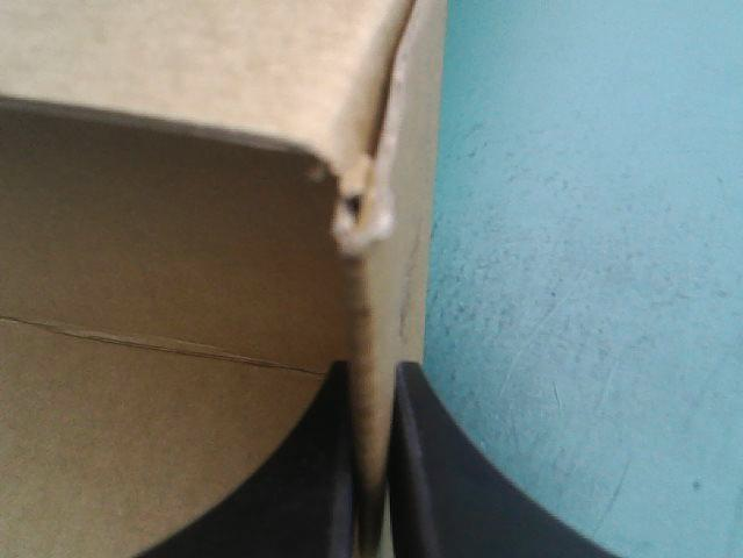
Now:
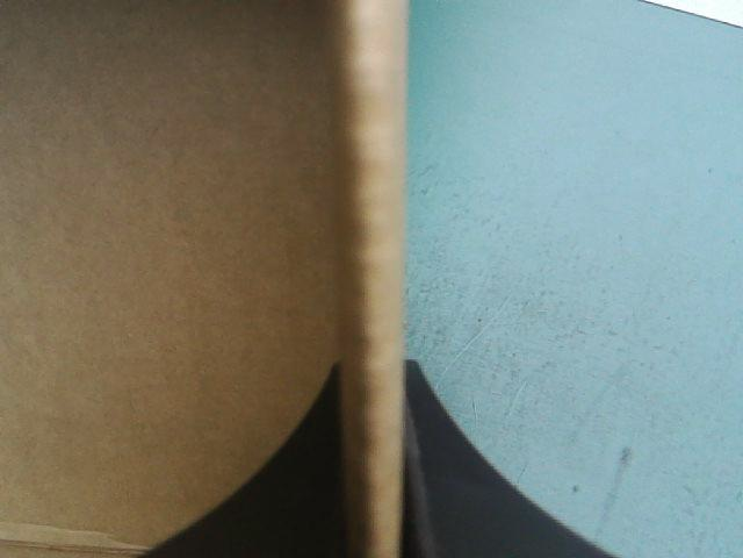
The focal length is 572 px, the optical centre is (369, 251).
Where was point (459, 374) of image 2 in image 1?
[534, 359]
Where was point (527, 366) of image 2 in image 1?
[619, 343]
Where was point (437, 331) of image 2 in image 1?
[501, 312]
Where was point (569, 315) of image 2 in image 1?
[665, 278]
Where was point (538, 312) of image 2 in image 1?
[625, 277]
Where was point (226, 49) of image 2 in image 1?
out of view
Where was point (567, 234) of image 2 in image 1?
[651, 183]
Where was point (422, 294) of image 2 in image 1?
[481, 270]
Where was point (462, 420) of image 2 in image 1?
[544, 412]
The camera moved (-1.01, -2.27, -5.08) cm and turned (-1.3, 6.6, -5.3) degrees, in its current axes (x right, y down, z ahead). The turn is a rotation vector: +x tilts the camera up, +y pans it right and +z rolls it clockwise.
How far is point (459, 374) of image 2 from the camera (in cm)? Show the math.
In image 1: (534, 359)
Lens distortion: small
With the camera's turn undone = (534, 359) rotated by (1.3, -6.6, 5.3) degrees = (455, 354)
Parallax in y = 354 - 374 = -20 px
Pixels from centre = 354 - 251 = 103 px
Depth = (focal length · move down - pixels from centre · move ahead) / parallax = (572 · (-2.27) - 103 · (-5.08)) / (-20) = (-1298.44 - (-523.24)) / (-20) = -775.2 / (-20) = 38.8 cm
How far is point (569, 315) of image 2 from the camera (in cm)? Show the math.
In image 1: (665, 278)
Lens distortion: small
With the camera's turn undone = (665, 278) rotated by (1.3, -6.6, 5.3) degrees = (583, 287)
Parallax in y = 287 - 315 = -28 px
Pixels from centre = 287 - 251 = 36 px
Depth = (focal length · move down - pixels from centre · move ahead) / parallax = (572 · (-2.27) - 36 · (-5.08)) / (-28) = (-1298.44 - (-182.88)) / (-28) = -1115.56 / (-28) = 39.8 cm
